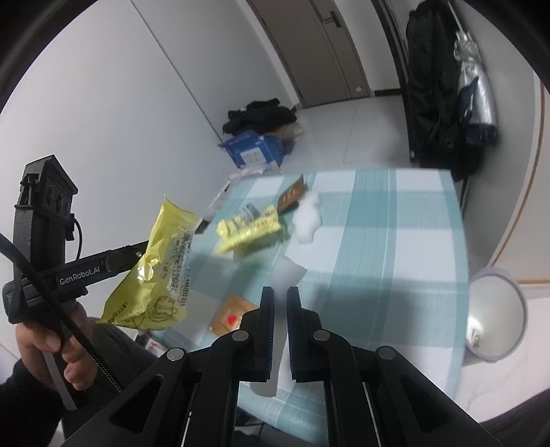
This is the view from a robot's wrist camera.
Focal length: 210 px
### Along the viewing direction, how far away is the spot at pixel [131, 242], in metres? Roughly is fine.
0.83 m

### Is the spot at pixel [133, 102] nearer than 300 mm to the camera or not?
Nope

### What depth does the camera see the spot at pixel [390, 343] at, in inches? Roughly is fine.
6 in

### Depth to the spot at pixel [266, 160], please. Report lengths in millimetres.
1350 mm

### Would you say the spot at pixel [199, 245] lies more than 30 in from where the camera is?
Nope

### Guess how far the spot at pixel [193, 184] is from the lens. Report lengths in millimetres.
1127 mm

